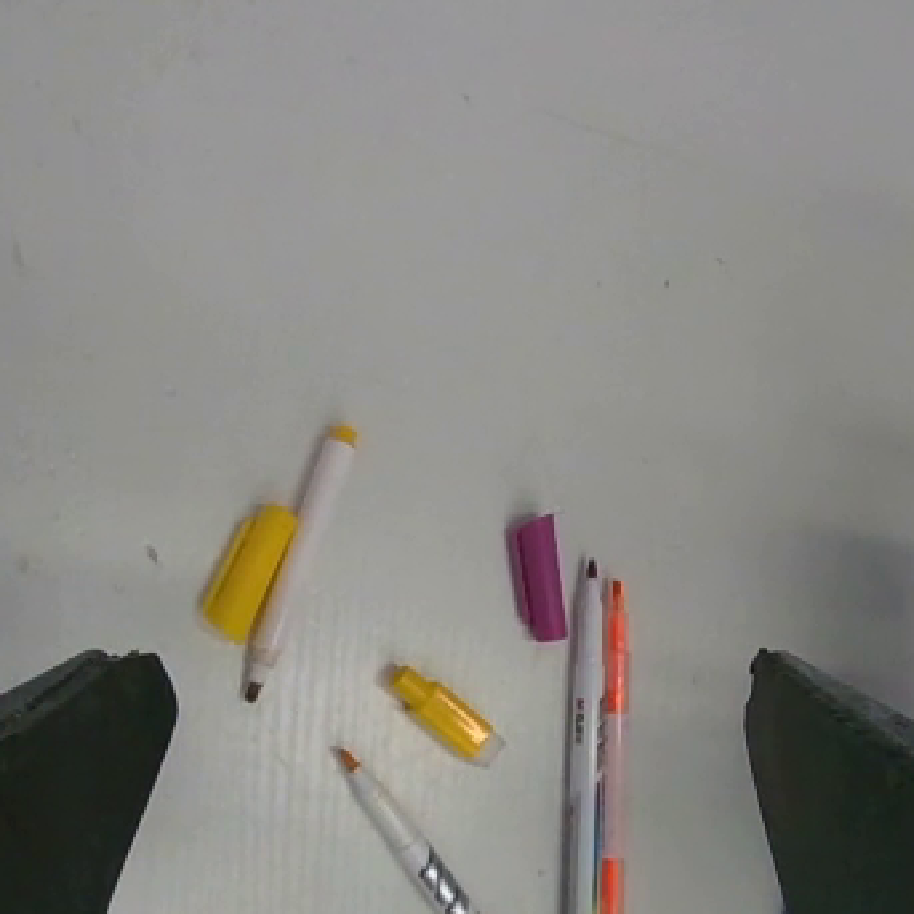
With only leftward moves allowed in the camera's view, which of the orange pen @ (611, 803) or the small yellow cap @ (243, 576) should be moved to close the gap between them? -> the orange pen
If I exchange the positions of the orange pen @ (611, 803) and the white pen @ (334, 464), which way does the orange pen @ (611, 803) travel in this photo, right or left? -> left
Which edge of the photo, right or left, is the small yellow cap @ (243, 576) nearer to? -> left
